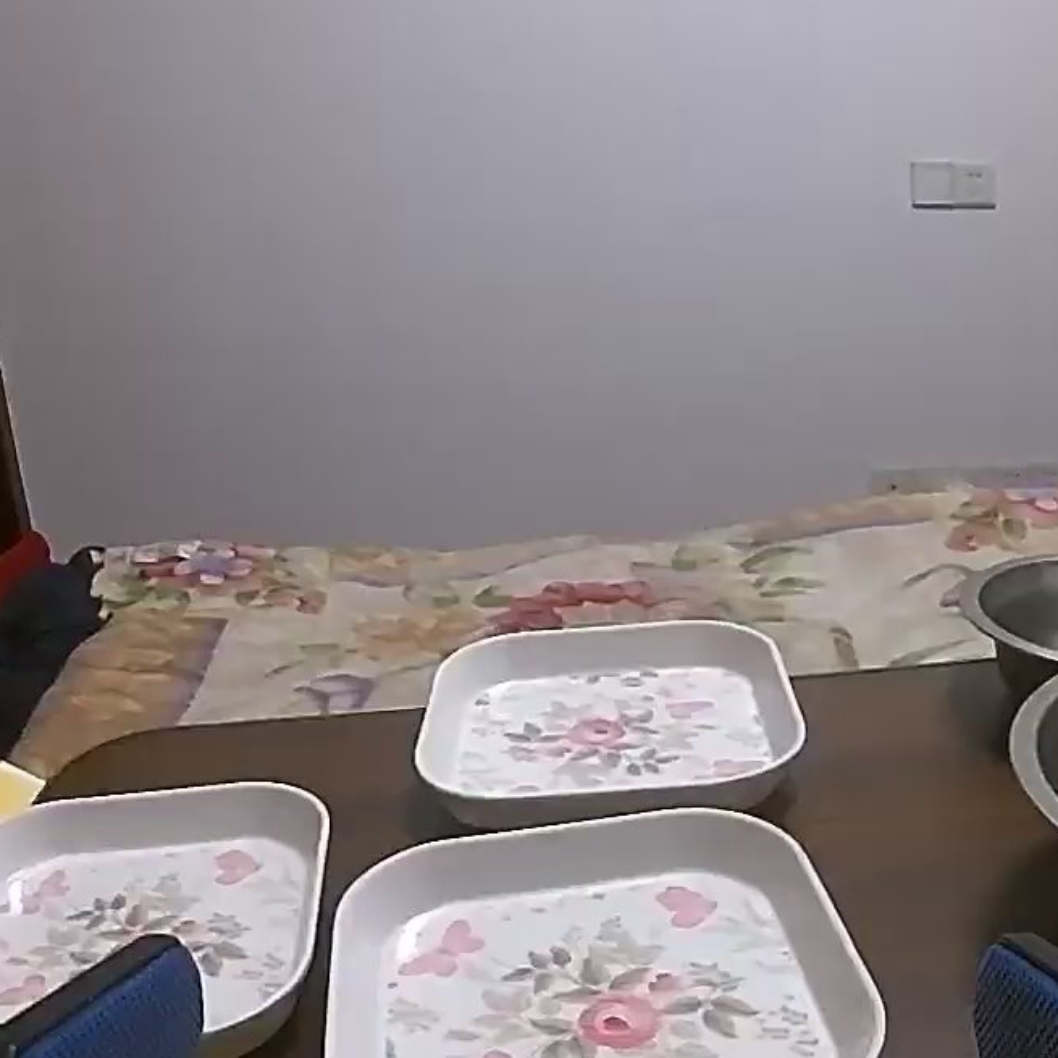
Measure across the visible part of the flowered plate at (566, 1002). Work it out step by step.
Physical size ≈ 15.6 cm
Edges: (327, 1034), (861, 962)
Size in the image = sqrt((861 - 327)^2 + (1034 - 962)^2) = 539 px
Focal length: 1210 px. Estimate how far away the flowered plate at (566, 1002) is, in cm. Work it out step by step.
Depth = focal length * physical size / size in the image = 1210 * 15.6 / 539 = 35.0 cm
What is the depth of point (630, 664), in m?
0.564
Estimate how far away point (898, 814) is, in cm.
44.3
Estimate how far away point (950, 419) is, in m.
2.295
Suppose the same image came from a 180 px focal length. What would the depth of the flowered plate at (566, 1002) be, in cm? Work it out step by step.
Depth = focal length * physical size / size in the image = 180 * 15.6 / 539 = 5.2 cm
